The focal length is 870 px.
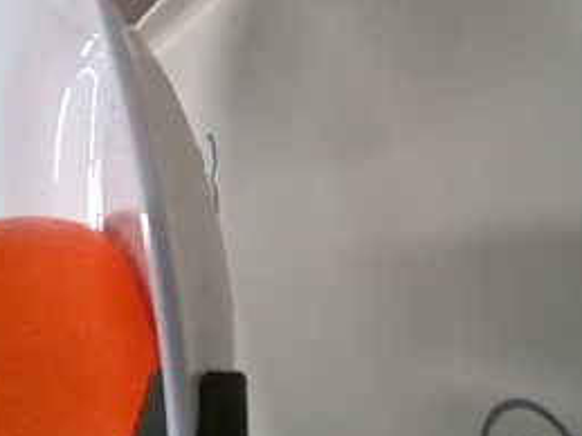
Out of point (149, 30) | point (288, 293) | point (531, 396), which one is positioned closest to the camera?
point (531, 396)

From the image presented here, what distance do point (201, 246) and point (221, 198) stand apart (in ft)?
0.54

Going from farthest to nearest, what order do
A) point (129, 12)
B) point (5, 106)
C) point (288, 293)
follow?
point (129, 12)
point (288, 293)
point (5, 106)

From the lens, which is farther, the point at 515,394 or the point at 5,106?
the point at 5,106

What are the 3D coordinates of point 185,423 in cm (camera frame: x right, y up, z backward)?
(-1.6, -3.1, -13.5)

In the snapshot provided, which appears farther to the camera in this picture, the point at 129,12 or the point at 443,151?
the point at 129,12

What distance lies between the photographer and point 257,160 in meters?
0.29

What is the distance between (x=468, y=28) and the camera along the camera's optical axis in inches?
8.08

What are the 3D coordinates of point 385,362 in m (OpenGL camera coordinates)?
(0.026, -0.040, -0.253)

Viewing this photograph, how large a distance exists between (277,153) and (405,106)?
0.07 m

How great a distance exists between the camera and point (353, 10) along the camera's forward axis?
0.24 meters

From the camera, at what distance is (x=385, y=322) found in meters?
0.25

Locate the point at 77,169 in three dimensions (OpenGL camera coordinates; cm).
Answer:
(-6.1, 1.4, -24.6)

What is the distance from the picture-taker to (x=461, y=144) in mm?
214

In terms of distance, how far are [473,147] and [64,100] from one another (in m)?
0.12

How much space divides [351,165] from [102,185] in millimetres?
71

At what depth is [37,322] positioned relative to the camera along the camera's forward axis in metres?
0.19

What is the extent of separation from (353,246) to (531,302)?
0.215ft

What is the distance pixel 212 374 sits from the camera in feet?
0.50

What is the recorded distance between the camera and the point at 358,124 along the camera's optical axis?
0.812 feet

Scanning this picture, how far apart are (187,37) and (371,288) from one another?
132 millimetres

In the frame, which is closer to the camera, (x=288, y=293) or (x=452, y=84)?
(x=452, y=84)

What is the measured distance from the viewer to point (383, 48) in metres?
0.23
